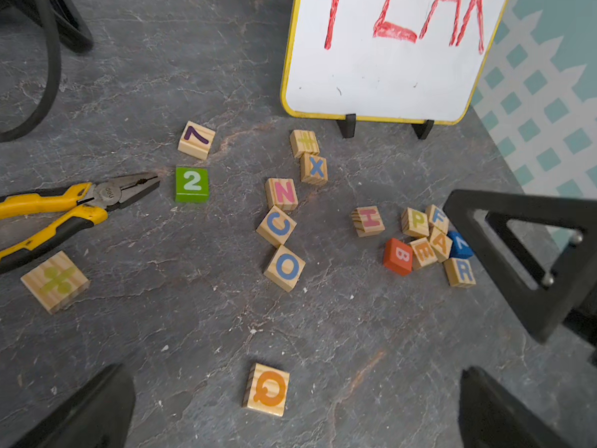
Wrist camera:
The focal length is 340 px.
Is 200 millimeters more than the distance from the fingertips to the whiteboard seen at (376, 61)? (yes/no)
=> No
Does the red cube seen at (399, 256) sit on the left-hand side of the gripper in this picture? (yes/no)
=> No
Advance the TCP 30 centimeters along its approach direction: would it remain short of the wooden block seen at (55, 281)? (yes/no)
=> No
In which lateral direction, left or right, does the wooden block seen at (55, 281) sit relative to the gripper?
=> For the wooden block seen at (55, 281), it's left.
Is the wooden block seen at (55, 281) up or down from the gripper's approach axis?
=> You'd move down.
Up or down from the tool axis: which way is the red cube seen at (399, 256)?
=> The gripper should go down.
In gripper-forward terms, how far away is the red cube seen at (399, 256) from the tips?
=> That'd be 0.247 meters.
